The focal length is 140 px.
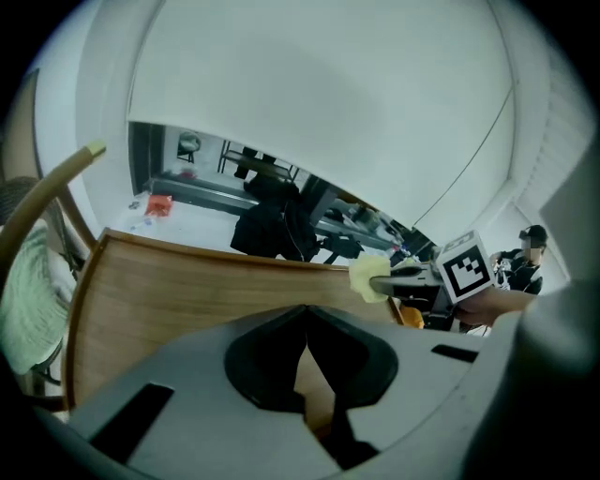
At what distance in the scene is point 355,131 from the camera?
16.96 inches

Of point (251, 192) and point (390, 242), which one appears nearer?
point (251, 192)

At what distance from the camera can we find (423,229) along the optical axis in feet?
3.415

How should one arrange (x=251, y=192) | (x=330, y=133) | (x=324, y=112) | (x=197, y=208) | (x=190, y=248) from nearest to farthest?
(x=190, y=248) < (x=324, y=112) < (x=330, y=133) < (x=197, y=208) < (x=251, y=192)

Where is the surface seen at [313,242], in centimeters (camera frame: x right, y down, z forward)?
(5.5, 2.3, 77.0)

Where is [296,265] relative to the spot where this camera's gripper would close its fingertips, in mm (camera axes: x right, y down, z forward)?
(-21, 1, 165)

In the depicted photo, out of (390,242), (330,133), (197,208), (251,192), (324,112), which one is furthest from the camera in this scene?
(390,242)

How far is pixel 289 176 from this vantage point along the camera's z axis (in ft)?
4.300

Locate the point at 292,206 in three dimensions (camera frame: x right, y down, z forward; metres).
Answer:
(-0.051, -0.152, 0.673)

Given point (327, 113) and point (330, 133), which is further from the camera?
point (330, 133)

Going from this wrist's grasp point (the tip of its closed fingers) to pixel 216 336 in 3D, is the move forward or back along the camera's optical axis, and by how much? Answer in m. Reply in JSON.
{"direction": "back", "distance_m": 0.056}

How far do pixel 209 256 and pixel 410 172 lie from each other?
0.893 m

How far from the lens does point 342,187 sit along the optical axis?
596mm

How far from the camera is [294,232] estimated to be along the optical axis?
671 mm

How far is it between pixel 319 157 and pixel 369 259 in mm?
415

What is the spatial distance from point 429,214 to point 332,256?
0.892 m

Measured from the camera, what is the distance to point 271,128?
380 millimetres

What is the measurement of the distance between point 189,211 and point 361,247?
1.030 meters

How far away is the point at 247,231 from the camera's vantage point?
1.884 feet

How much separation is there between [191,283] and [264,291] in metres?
0.114

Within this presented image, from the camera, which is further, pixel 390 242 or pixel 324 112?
pixel 390 242

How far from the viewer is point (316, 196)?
0.723 meters

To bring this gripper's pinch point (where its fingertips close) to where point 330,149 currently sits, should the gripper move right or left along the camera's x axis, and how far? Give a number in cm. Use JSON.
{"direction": "right", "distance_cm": 9.1}

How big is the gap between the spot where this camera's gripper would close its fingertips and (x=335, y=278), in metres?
0.221

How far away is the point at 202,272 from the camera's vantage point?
187 millimetres

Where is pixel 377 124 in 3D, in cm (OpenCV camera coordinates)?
(28.0, -43.4, 41.6)

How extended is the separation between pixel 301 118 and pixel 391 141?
0.390 m
